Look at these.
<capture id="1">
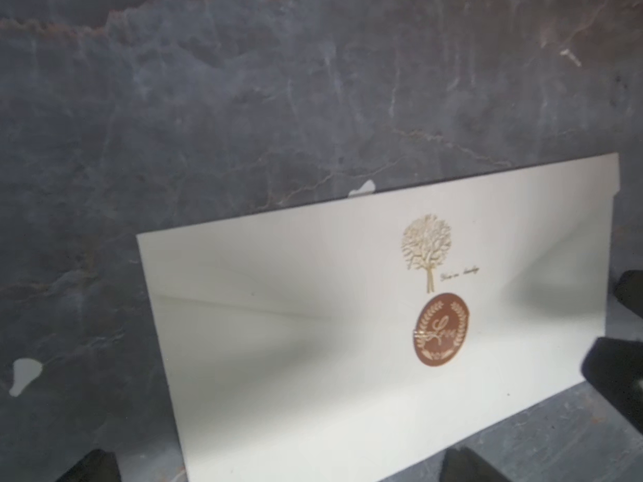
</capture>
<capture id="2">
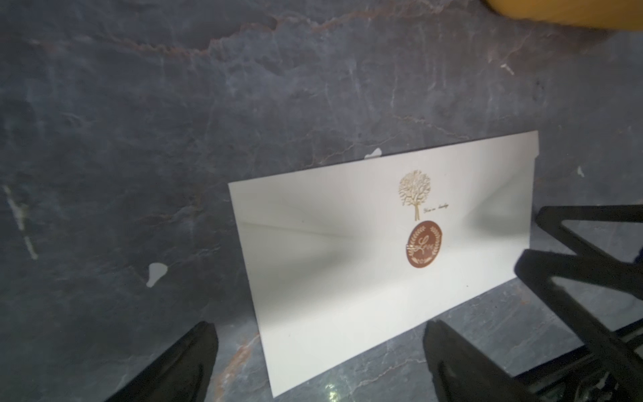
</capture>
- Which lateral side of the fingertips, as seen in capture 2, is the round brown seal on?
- Right
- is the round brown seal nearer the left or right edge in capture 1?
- Right
